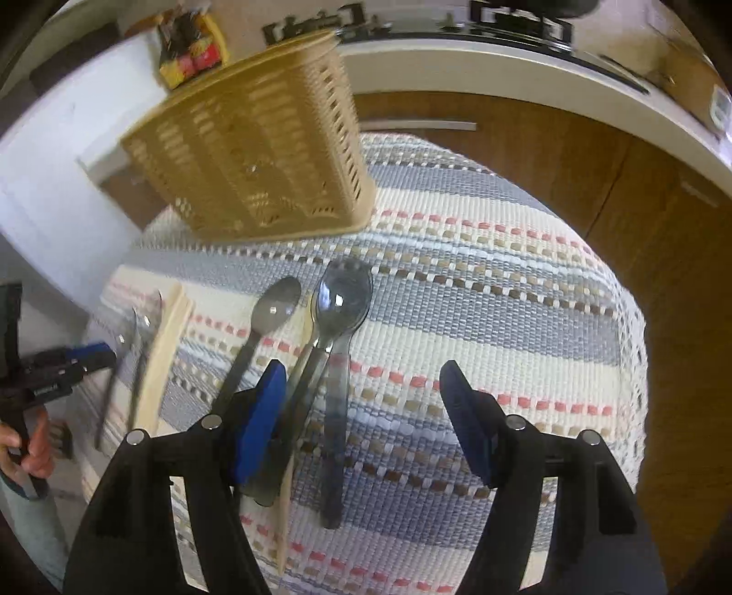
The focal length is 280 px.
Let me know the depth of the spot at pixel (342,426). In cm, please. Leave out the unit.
15.2
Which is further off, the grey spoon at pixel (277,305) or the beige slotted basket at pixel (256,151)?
grey spoon
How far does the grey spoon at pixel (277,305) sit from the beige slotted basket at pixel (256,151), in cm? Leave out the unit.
10.8
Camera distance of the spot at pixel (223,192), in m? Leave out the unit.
0.186
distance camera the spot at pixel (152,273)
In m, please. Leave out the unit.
0.259
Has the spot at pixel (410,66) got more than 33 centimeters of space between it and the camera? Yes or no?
No
